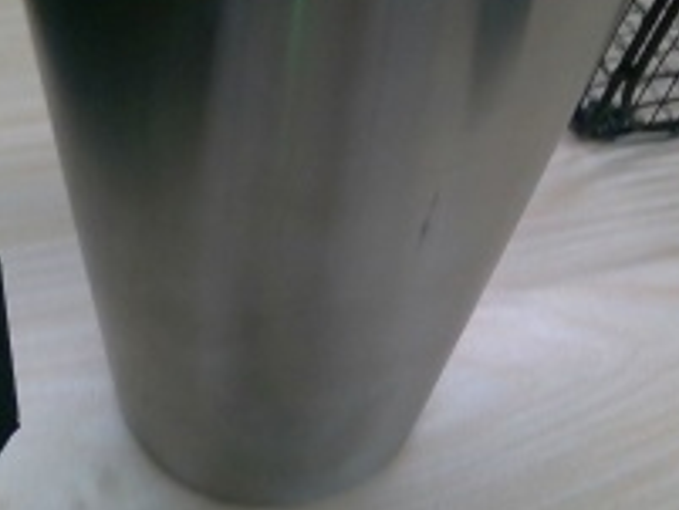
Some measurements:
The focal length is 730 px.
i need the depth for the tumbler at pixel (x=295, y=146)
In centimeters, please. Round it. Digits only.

9

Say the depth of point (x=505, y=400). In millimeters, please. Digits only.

207

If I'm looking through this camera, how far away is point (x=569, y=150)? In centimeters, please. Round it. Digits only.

27

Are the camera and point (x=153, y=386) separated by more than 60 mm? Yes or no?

yes

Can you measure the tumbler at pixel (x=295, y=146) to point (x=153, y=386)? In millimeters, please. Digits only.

78

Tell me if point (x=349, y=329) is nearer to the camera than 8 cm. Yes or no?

no

